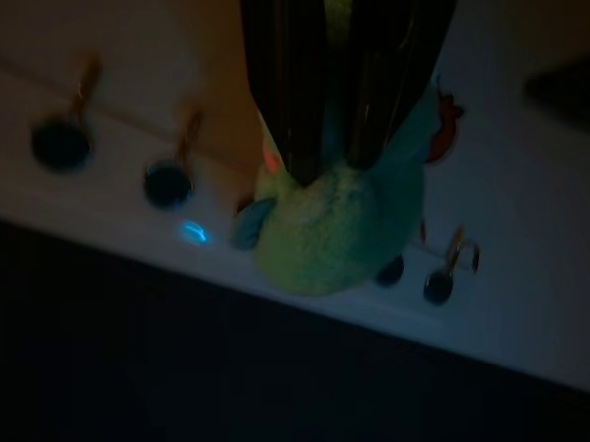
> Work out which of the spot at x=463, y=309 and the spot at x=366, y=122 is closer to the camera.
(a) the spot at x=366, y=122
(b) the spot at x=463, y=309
a
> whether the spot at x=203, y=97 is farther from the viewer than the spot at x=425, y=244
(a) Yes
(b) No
b
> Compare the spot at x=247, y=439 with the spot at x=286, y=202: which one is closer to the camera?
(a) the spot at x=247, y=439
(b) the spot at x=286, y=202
b
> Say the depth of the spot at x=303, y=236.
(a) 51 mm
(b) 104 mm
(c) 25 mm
b
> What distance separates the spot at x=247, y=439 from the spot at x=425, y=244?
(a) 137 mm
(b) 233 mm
a
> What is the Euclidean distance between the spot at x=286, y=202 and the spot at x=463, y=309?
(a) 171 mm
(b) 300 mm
a
